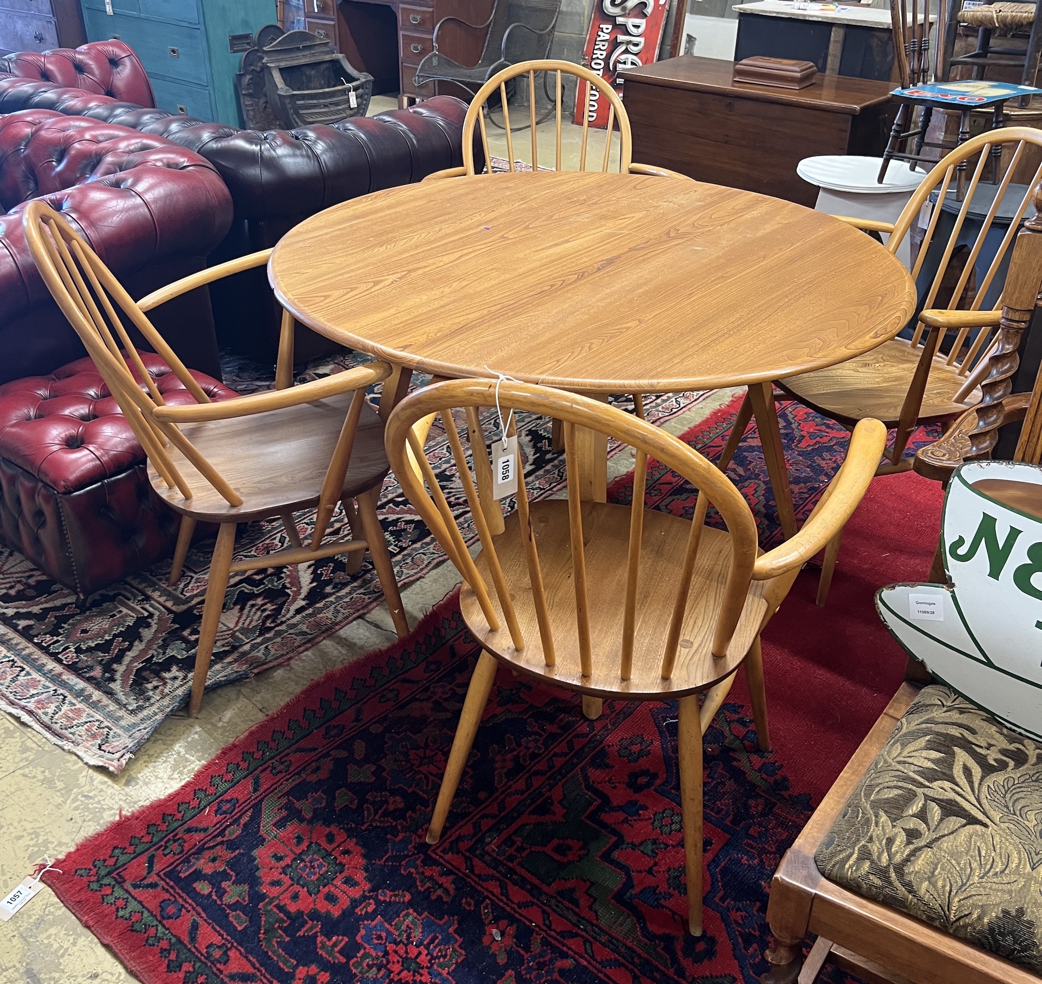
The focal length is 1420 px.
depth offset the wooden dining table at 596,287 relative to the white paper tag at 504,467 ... 0.4 m
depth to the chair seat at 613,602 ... 2.1 m
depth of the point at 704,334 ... 2.2 m
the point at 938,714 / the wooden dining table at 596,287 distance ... 0.9 m
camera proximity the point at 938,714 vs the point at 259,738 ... the point at 938,714
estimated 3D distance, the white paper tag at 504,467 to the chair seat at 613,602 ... 0.3 m
